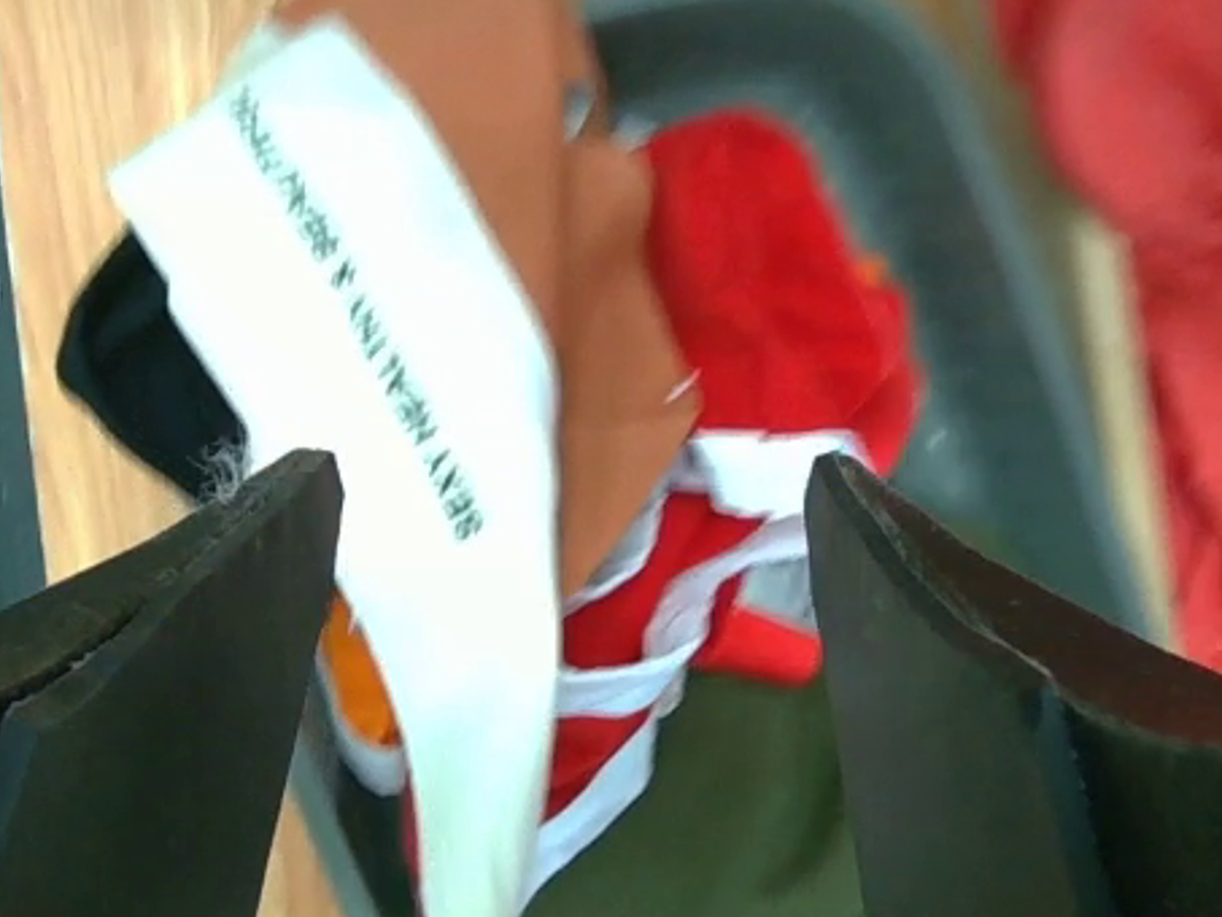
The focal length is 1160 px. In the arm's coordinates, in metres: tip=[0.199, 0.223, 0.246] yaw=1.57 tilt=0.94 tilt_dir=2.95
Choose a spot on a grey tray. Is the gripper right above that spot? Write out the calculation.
Grey tray: pixel (791, 41)
Where the gripper would land: (455, 437)
Error right in the image ≈ 0.115 m
Error up in the image ≈ 0.124 m
Image right, in the arm's axes = (cos(yaw), sin(yaw)) = (cos(1.57), sin(1.57)) = (0.001, 1.000)
Image up, in the arm's axes = (-sin(yaw), cos(yaw)) = (-1.000, 0.001)
Move = error right × image right + error up × image up = 0.115 × (0.001, 1.000) + 0.124 × (-1.000, 0.001) = (-0.124, 0.115) m
Goal = tip + move = (0.199, 0.223) + (-0.124, 0.115) = (0.075, 0.338) m
Length of the move = √((-0.124)² + 0.115²) = 0.169 m
Lined up (within 0.02 m)? 0.169 ≥ 0.02, so no
